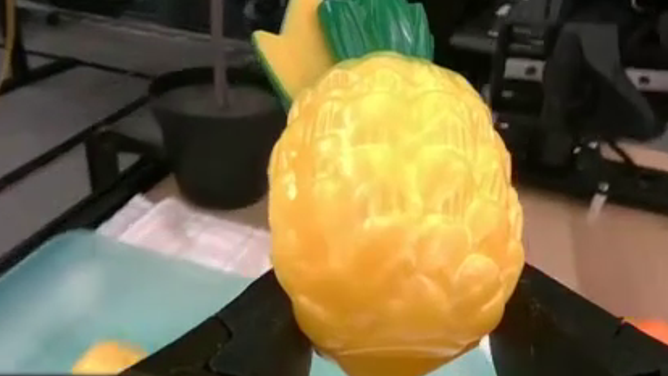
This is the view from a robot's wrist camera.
Weighing the spot at 278,359 against the spot at 194,300 for camera distance, the nearer is the spot at 278,359.
The estimated depth of the spot at 55,13 from the camera is 355 cm.
The distance from the camera to the spot at 12,113 is 236 cm.
The spot at 100,8 has a depth from the camera of 357 cm.
The spot at 480,218 and the spot at 194,300 sit about 26 cm from each other.
The 3D distance between the spot at 278,359 and the spot at 12,113 comes to 272 cm.
